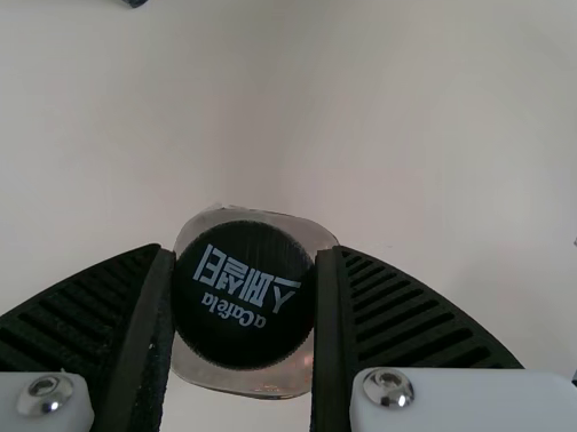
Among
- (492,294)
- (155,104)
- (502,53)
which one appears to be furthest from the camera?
(502,53)

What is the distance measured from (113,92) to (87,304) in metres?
0.325

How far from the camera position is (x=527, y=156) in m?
0.374

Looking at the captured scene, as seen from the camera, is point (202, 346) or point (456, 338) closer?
point (456, 338)

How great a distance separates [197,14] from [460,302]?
333 millimetres

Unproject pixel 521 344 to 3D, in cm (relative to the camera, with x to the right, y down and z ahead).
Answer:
(16.9, 9.4, 32.7)

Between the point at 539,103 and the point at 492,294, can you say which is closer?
the point at 492,294

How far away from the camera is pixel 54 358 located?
0.079 metres

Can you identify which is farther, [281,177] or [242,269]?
[281,177]

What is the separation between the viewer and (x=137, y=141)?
1.187 feet

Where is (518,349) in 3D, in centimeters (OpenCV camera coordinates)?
(16.6, 9.7, 32.6)

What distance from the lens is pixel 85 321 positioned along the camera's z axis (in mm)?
90

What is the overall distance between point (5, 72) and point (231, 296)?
14.90 inches

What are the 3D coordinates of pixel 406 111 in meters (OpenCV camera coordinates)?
(0.100, -0.089, 0.381)

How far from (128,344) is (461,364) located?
62 millimetres

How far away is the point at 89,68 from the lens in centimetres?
38.1

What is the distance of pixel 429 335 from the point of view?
0.087 metres

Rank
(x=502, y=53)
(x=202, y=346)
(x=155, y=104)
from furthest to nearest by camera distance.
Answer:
(x=502, y=53) > (x=155, y=104) > (x=202, y=346)

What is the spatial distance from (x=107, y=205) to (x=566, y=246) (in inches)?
14.16

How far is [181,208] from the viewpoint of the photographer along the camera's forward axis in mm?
346

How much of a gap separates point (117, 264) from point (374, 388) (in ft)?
0.238

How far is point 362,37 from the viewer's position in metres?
0.403

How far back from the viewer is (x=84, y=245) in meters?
0.333
